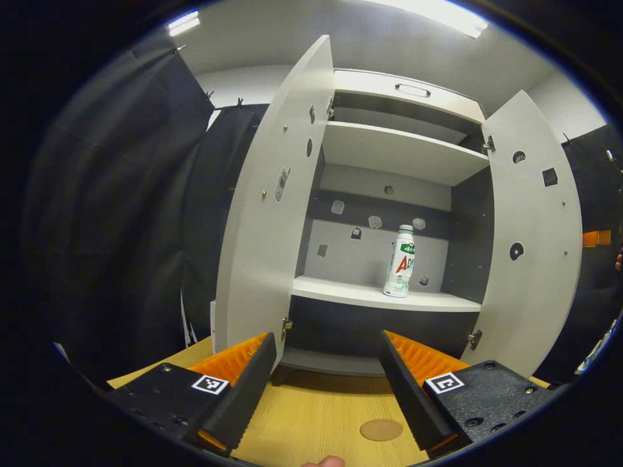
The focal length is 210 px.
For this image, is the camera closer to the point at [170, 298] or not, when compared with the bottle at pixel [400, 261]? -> No.
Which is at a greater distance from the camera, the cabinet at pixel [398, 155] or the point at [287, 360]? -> The cabinet at pixel [398, 155].
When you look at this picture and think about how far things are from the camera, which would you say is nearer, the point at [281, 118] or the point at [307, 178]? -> The point at [281, 118].
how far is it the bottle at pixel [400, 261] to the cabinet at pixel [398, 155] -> Approx. 35.1 centimeters.
